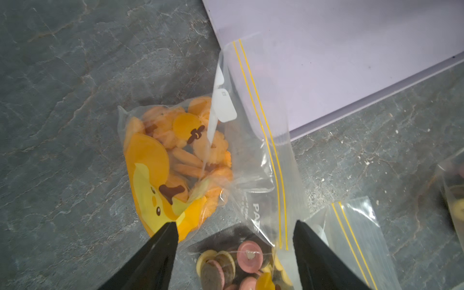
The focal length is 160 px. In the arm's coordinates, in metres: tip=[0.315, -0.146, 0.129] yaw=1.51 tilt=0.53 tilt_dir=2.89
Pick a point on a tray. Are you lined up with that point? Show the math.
Tray: pixel (351, 62)
Where the gripper would land: (224, 187)
Gap right in the picture: about 0.180 m
Gap up in the picture: about 0.158 m
Picture right, in the arm's axes = (cos(yaw), sin(yaw)) = (cos(1.51), sin(1.51)) = (0.061, 0.998)
Picture up, in the arm's axes = (-sin(yaw), cos(yaw)) = (-0.998, 0.061)
Move = gap right * picture right + gap up * picture up = 0.180 * (0.061, 0.998) + 0.158 * (-0.998, 0.061) = (-0.147, 0.189) m
New position = tip + move = (0.315, -0.146) + (-0.147, 0.189) = (0.168, 0.043) m
Distance to move = sqrt((-0.147)^2 + 0.189^2) = 0.239 m
Lined up (within 0.02 m)? 0.239 >= 0.02, so no
